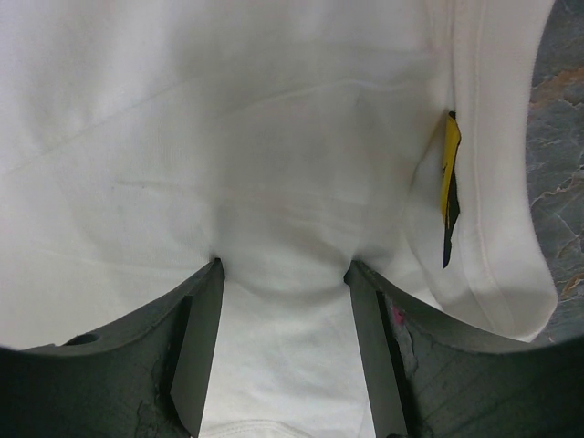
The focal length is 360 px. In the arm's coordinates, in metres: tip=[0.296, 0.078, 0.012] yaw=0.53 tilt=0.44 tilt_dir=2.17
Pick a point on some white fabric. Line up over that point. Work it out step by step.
White fabric: pixel (256, 134)
Going straight down, the gripper lands at: (285, 265)
Offset right in the image ≈ -0.010 m
Offset up in the image ≈ 0.056 m
Image right, in the arm's axes = (cos(yaw), sin(yaw)) = (cos(0.53), sin(0.53)) = (0.863, 0.506)
Image up, in the arm's axes = (-sin(yaw), cos(yaw)) = (-0.506, 0.863)
Move = offset right × image right + offset up × image up = -0.010 × (0.863, 0.506) + 0.056 × (-0.506, 0.863) = (-0.037, 0.043) m
Target = tip + move = (0.296, 0.078) + (-0.037, 0.043) = (0.259, 0.121) m
Distance to move = √((-0.037)² + 0.043²) = 0.057 m
Already lined up (within 0.02 m)? 0.057 ≥ 0.02, so no
